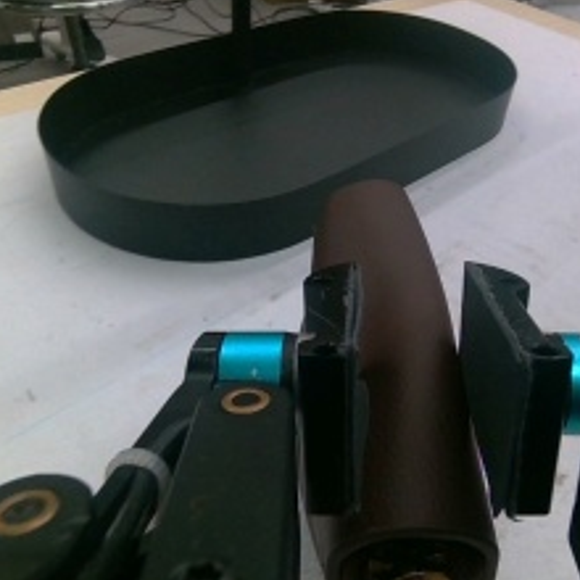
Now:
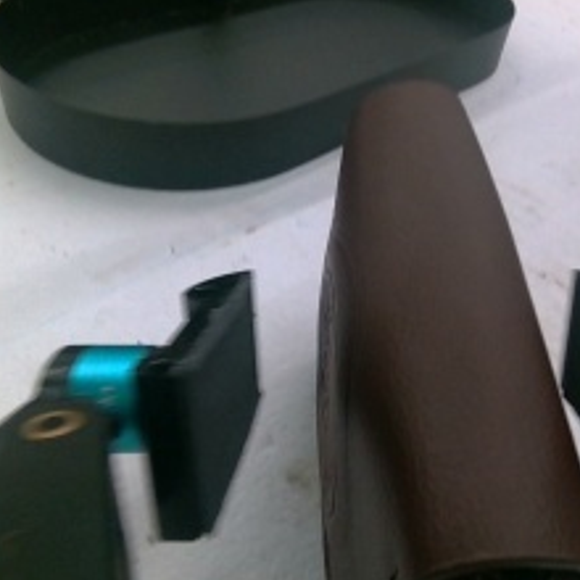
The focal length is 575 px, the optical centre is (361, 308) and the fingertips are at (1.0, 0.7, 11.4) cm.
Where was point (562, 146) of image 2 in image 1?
[564, 202]
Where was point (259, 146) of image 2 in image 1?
[279, 219]
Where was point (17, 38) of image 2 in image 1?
[64, 124]
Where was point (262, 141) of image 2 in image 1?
[281, 214]
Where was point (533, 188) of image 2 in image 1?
[536, 246]
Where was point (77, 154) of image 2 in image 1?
[119, 232]
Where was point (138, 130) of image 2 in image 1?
[171, 211]
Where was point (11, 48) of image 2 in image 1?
[59, 135]
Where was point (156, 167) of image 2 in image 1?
[189, 241]
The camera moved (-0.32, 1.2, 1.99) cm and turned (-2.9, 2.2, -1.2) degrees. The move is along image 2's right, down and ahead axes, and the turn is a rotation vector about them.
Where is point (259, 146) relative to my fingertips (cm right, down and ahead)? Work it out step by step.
In image 1: (279, 219)
Lens distortion: small
Corrected for the turn = (279, 219) rotated by (2.9, -2.2, 1.2) degrees = (258, 186)
Parallax in y = 186 - 146 = 40 px
Pixels from centre = 186 - 308 = -122 px
Depth = (focal length * move down - pixels from centre * move ahead) / parallax = (575 * 1.2 - (-122) * 1.99) / 40 = (690 - (-242.78)) / 40 = 932.78 / 40 = 23.3 cm
Right of the camera = (x - centre x) * depth / focal length = (259 - 361) * 23.3 / 575 = -4.1 cm
Down from the camera = (y - centre y) * depth / focal length = (146 - 308) * 23.3 / 575 = -6.6 cm
From the fingertips = (right, down, depth) - fingertips = (-4.1, -6.6, 23.3) - (1.0, 0.7, 11.4) = (-5.1, -7.3, 11.9) cm
Between the fingers? no
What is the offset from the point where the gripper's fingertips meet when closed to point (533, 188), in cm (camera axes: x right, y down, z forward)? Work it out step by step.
In image 1: (536, 246)
Lens distortion: small
Corrected for the turn = (536, 246) rotated by (2.9, -2.2, 1.2) degrees = (515, 221)
Parallax in y = 221 - 188 = 33 px
Pixels from centre = 221 - 308 = -87 px
Depth = (focal length * move down - pixels from centre * move ahead) / parallax = (575 * 1.2 - (-87) * 1.99) / 33 = (690 - (-173.13)) / 33 = 863.13 / 33 = 26.2 cm
Right of the camera = (x - centre x) * depth / focal length = (533 - 361) * 26.2 / 575 = 7.8 cm
Down from the camera = (y - centre y) * depth / focal length = (188 - 308) * 26.2 / 575 = -5.5 cm
From the fingertips = (right, down, depth) - fingertips = (7.8, -5.5, 26.2) - (1.0, 0.7, 11.4) = (6.8, -6.2, 14.8) cm
Between the fingers? no
